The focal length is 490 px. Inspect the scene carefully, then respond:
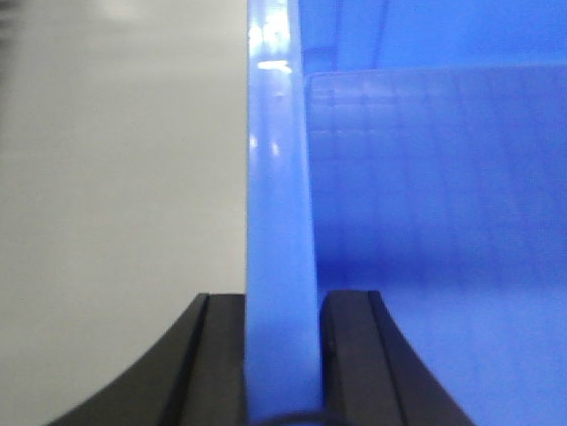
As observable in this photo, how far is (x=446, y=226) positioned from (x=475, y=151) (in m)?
0.056

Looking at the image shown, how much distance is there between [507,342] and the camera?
0.872 feet

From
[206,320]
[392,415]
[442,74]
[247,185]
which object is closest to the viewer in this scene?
[392,415]

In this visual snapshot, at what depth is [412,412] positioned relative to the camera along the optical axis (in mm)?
77

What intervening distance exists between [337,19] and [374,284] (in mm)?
150

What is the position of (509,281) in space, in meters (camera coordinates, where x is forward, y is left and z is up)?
(0.280, -0.126, -0.038)

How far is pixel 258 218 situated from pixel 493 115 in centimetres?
24.6

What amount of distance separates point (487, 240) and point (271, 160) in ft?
0.657

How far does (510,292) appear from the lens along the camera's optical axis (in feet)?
0.910

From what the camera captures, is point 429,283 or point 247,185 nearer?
point 247,185

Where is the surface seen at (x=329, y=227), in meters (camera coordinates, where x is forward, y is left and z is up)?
(0.288, -0.027, -0.008)

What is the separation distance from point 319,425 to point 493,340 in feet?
0.674

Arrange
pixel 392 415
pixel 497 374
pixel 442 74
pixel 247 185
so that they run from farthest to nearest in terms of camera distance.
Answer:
pixel 442 74 → pixel 497 374 → pixel 247 185 → pixel 392 415

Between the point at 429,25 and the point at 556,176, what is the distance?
0.121 metres

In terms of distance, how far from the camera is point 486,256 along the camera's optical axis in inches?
11.21

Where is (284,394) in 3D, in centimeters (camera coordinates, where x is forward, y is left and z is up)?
(9.6, 0.0, -3.4)

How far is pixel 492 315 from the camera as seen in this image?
0.271 m

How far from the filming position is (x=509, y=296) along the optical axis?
276 mm

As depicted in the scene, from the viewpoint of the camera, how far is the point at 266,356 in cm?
9.8

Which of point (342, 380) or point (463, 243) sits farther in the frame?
point (463, 243)

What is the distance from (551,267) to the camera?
28.4 cm

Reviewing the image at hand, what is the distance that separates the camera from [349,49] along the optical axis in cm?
29.9

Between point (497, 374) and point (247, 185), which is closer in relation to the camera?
point (247, 185)
